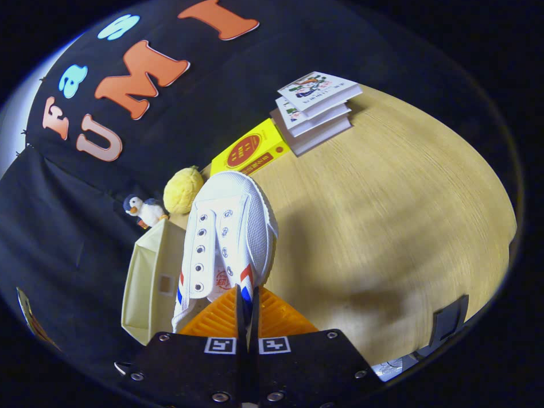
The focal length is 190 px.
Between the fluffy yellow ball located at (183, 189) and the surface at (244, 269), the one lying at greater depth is the fluffy yellow ball located at (183, 189).
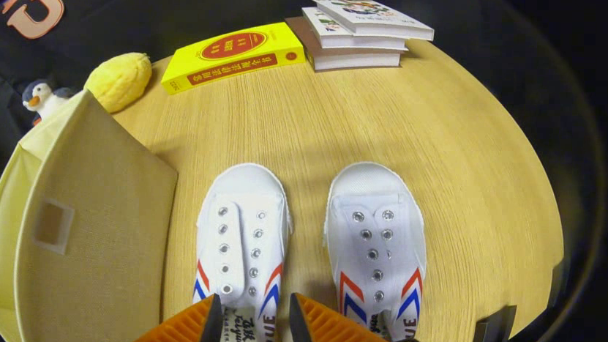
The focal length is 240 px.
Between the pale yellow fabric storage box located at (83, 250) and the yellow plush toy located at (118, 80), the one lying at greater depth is the yellow plush toy.
